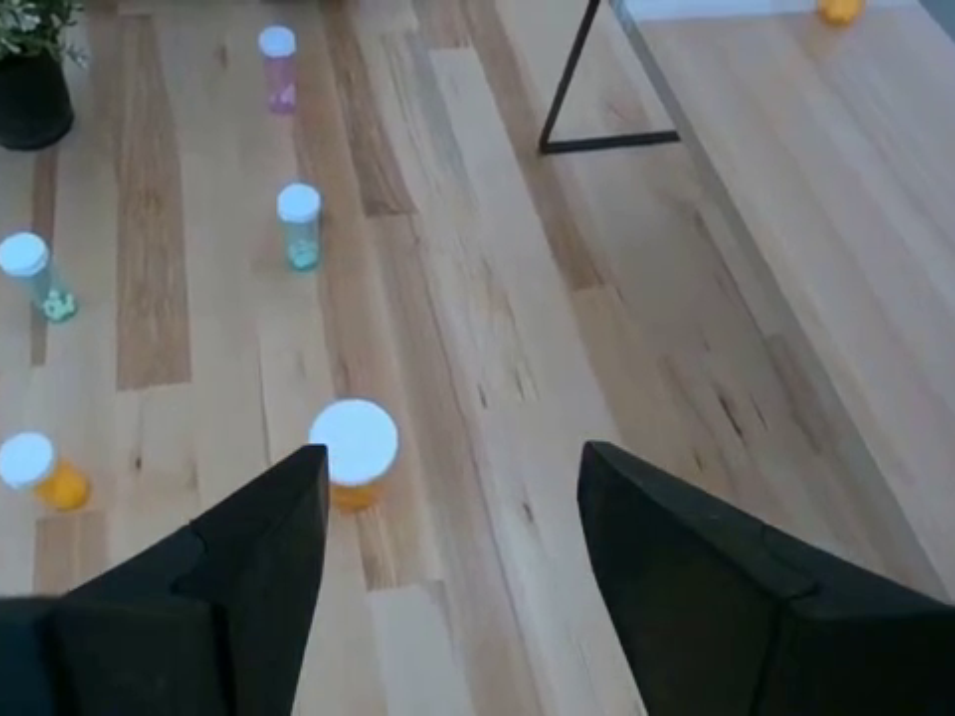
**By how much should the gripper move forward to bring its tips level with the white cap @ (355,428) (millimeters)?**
201 mm

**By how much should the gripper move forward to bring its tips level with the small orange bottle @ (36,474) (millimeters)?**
177 mm

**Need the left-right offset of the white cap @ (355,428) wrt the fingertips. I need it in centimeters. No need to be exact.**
Left 3 cm

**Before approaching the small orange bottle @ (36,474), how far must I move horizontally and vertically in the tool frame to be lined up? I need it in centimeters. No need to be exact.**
Left 19 cm; down 10 cm

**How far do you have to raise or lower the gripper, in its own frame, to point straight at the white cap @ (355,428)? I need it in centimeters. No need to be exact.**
Down 9 cm

